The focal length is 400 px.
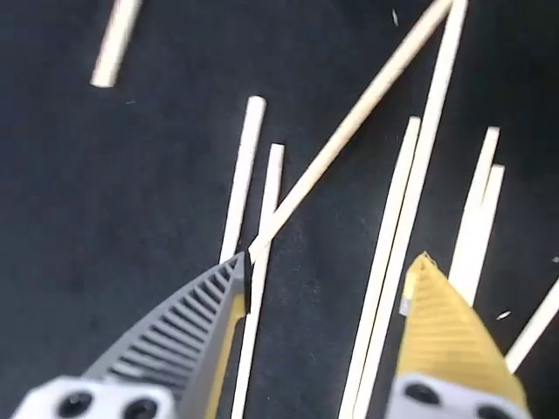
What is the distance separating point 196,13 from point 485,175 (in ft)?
0.43

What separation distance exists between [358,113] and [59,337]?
0.645 feet

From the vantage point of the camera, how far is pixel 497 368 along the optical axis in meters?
0.08

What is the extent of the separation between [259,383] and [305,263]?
2.74 inches

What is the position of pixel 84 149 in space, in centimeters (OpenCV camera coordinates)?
(-8.8, -2.6, 18.9)

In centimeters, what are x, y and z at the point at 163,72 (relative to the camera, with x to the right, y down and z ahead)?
(-4.6, -5.7, 17.2)

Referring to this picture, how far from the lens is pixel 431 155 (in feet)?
0.51

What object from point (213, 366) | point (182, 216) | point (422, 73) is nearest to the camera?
point (213, 366)

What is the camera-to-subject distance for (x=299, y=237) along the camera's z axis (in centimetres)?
17.5

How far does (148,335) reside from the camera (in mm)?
91

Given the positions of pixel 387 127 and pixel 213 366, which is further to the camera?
pixel 387 127

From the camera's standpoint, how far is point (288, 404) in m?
0.20

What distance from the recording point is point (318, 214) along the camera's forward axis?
17.1 cm

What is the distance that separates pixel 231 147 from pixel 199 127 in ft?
0.05

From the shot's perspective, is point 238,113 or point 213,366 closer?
point 213,366

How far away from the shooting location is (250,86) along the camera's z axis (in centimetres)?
16.5

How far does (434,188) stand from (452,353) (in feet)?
0.28

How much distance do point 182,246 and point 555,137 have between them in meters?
0.16

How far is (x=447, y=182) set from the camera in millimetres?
156

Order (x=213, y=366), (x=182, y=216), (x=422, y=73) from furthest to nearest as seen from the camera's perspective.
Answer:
1. (x=182, y=216)
2. (x=422, y=73)
3. (x=213, y=366)

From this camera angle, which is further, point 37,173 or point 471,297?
point 37,173

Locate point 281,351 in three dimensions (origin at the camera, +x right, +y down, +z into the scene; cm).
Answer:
(0.6, 7.1, 19.1)

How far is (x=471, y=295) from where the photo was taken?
0.16m
